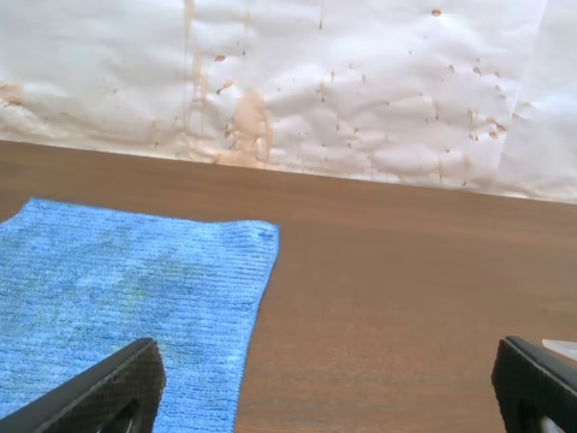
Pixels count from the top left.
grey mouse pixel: Not found.
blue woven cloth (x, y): (85, 300)
